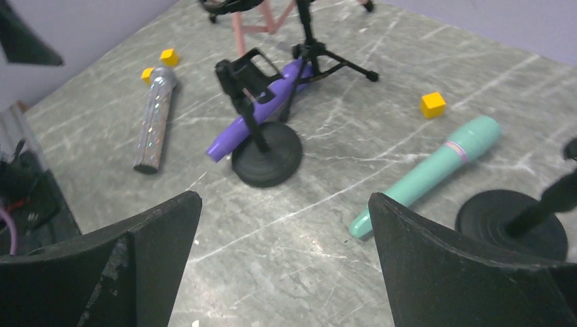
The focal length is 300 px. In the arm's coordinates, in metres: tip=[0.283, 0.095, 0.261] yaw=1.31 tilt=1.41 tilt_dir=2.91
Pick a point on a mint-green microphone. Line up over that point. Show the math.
Mint-green microphone: at (473, 139)
Spot straight below the gripper: (334, 281)
Offset right in the image ≈ 0.191 m
Offset up in the image ≈ 0.157 m
Image right, in the arm's axes = (cos(yaw), sin(yaw)) = (cos(1.31), sin(1.31)) = (0.258, 0.966)
Image up, in the arm's axes = (-sin(yaw), cos(yaw)) = (-0.966, 0.258)
Move = offset right * image right + offset up * image up = 0.191 * (0.258, 0.966) + 0.157 * (-0.966, 0.258) = (-0.102, 0.225) m
Goal = tip + move = (0.283, 0.095) + (-0.102, 0.225) = (0.181, 0.320) m
Distance to move = sqrt((-0.102)^2 + 0.225^2) = 0.247 m
Lined up before moving (within 0.02 m)? 0.247 >= 0.02, so no
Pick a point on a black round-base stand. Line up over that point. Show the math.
Black round-base stand: at (263, 169)
Spot straight below the gripper: (334, 281)
Offset right in the image ≈ -0.094 m
Offset up in the image ≈ 0.159 m
Image right, in the arm's axes = (cos(yaw), sin(yaw)) = (cos(1.31), sin(1.31)) = (0.258, 0.966)
Image up, in the arm's axes = (-sin(yaw), cos(yaw)) = (-0.966, 0.258)
Move = offset right * image right + offset up * image up = -0.094 * (0.258, 0.966) + 0.159 * (-0.966, 0.258) = (-0.178, -0.050) m
Goal = tip + move = (0.283, 0.095) + (-0.178, -0.050) = (0.105, 0.045) m
Distance to move = sqrt((-0.178)^2 + (-0.050)^2) = 0.185 m
Lined up before moving (within 0.02 m)? 0.185 >= 0.02, so no
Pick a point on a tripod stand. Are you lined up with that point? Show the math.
Tripod stand: at (309, 50)
Spot straight below the gripper: (334, 281)
Offset right in the image ≈ -0.008 m
Offset up in the image ≈ 0.321 m
Image right, in the arm's axes = (cos(yaw), sin(yaw)) = (cos(1.31), sin(1.31)) = (0.258, 0.966)
Image up, in the arm's axes = (-sin(yaw), cos(yaw)) = (-0.966, 0.258)
Move = offset right * image right + offset up * image up = -0.008 * (0.258, 0.966) + 0.321 * (-0.966, 0.258) = (-0.312, 0.075) m
Goal = tip + move = (0.283, 0.095) + (-0.312, 0.075) = (-0.029, 0.170) m
Distance to move = sqrt((-0.312)^2 + 0.075^2) = 0.321 m
Lined up (within 0.02 m)? 0.321 >= 0.02, so no
